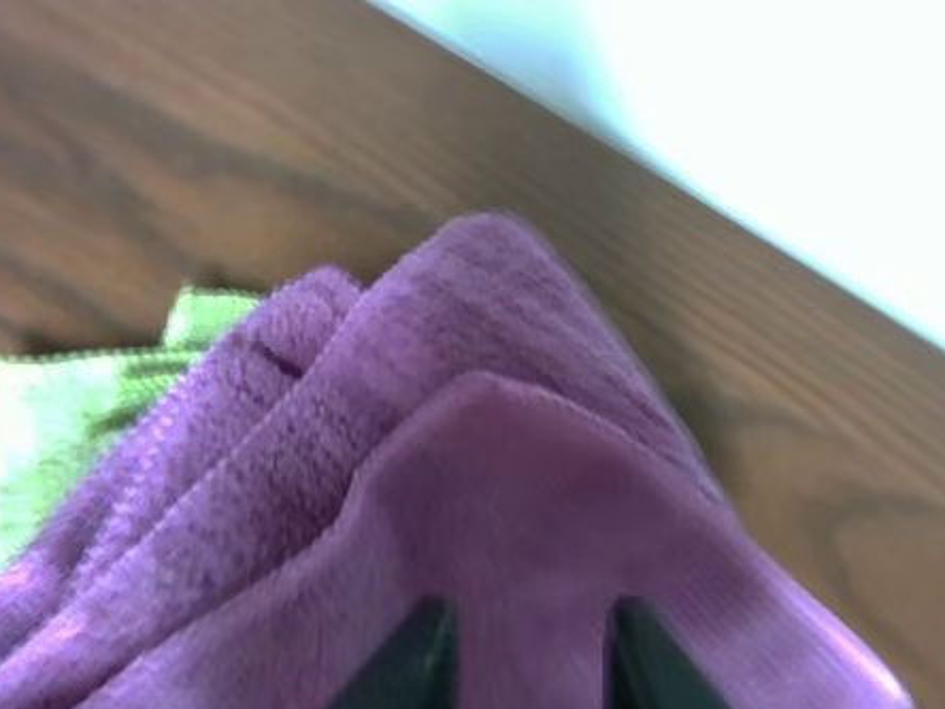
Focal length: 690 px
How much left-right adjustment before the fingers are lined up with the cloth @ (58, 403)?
left by 4.5 inches
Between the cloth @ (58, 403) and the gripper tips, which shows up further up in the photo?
the cloth @ (58, 403)
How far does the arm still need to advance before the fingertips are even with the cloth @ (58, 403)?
approximately 3.1 inches
